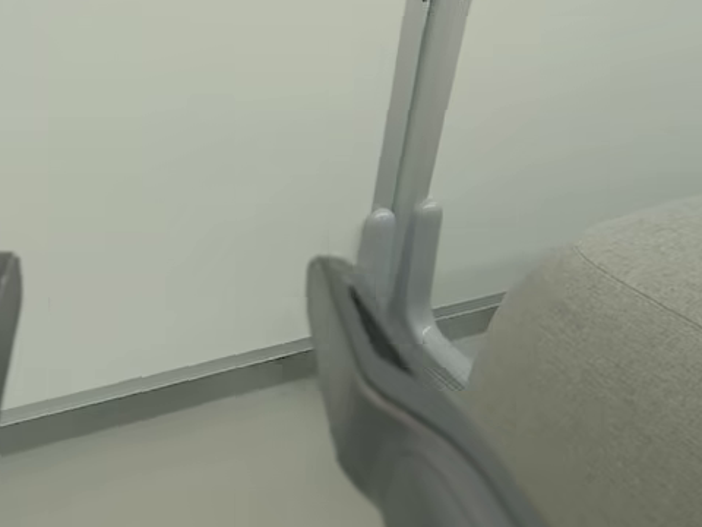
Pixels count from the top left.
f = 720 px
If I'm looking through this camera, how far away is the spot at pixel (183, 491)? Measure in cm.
69.6
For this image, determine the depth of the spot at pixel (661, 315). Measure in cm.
52.8
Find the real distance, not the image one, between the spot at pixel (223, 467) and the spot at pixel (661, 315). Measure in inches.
16.5
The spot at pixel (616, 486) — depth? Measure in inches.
21.0
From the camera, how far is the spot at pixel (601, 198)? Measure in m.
1.007
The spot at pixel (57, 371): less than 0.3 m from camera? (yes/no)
no
